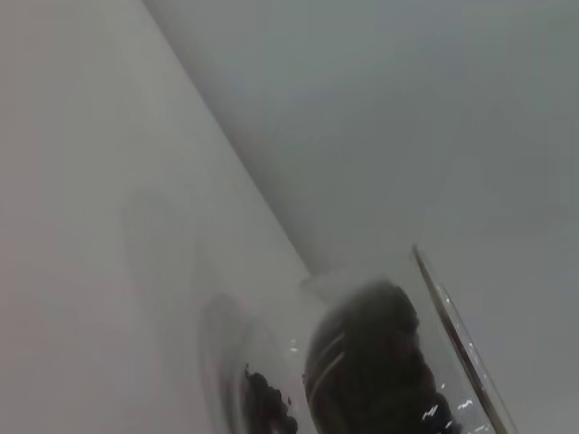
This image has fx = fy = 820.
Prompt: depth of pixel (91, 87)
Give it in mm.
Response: Maybe 287 millimetres.

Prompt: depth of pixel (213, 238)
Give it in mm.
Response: Maybe 340 millimetres.

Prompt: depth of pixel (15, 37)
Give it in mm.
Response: Maybe 245 millimetres.

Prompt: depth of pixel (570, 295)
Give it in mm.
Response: Maybe 548 millimetres.

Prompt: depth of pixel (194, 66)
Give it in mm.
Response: Maybe 458 millimetres.

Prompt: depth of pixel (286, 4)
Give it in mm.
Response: Maybe 447 millimetres.

